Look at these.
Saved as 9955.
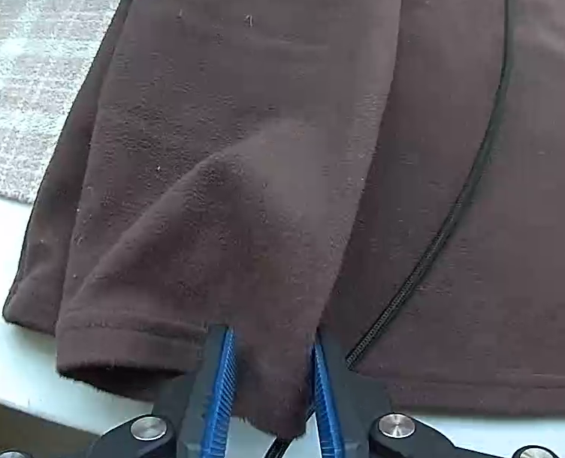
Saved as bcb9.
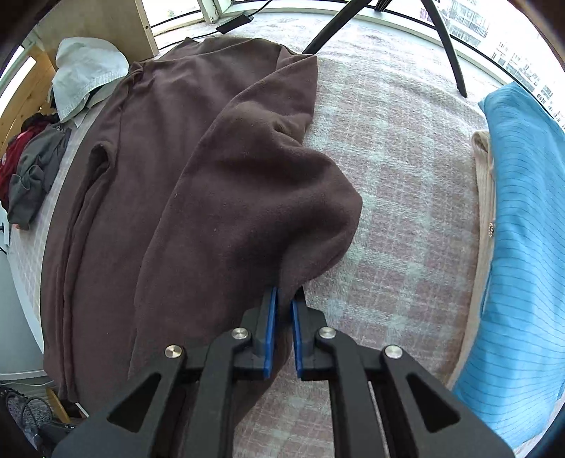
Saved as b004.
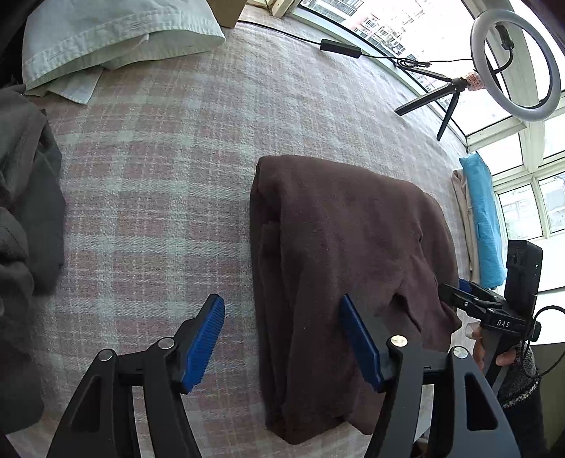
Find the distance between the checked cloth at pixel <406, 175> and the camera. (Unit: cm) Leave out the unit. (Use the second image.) 14.2
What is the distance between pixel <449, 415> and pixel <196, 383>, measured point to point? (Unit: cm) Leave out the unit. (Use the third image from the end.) 11.8
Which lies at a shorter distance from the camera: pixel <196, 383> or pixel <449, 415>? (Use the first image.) pixel <196, 383>
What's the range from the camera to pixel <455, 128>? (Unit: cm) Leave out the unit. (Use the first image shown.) 18.6
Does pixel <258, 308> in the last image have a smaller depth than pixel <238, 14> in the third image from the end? yes
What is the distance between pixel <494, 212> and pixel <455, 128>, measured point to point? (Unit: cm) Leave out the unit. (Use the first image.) 4.0
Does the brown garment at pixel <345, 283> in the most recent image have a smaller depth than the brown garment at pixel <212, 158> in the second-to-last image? yes
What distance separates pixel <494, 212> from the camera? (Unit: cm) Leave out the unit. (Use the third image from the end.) 18.0
